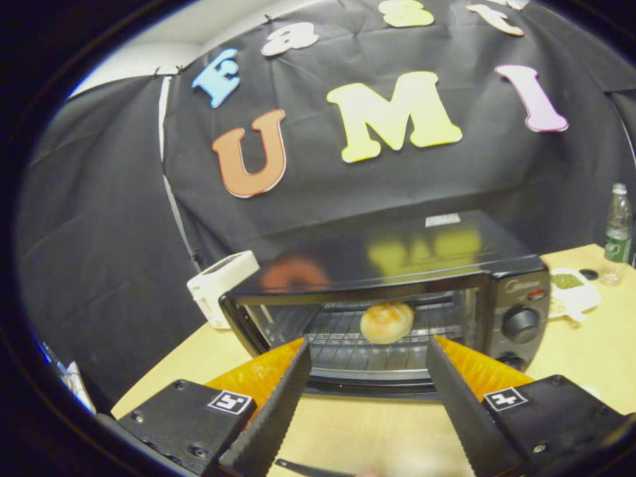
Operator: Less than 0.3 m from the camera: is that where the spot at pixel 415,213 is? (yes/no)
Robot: no
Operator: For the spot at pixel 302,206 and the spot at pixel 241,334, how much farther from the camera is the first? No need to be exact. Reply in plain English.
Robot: 0.50 m, approximately.
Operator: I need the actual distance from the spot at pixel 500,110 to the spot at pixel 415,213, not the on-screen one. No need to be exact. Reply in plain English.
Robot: I get 0.48 m.
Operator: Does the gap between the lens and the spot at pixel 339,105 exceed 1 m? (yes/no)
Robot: no
